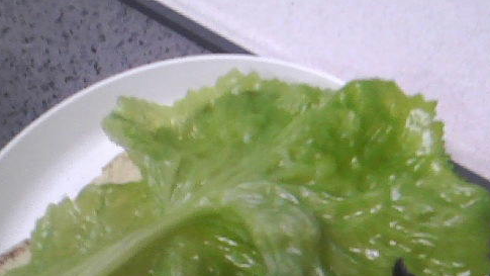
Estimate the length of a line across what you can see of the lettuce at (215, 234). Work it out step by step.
True size ≈ 13.5 cm
Endpoints: (37, 225), (489, 248)
Size in pixels = √((489 − 37)² + (248 − 225)²) = 453 px
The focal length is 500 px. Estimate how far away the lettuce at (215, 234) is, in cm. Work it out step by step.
Depth = focal length × true size ÷ size in pixels = 500 × 13.5 ÷ 453 = 14.9 cm
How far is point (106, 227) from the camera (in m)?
0.149
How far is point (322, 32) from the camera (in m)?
0.229
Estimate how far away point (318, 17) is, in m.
0.233
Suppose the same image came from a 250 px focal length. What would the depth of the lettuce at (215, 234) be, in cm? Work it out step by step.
Depth = focal length × true size ÷ size in pixels = 250 × 13.5 ÷ 453 = 7.5 cm
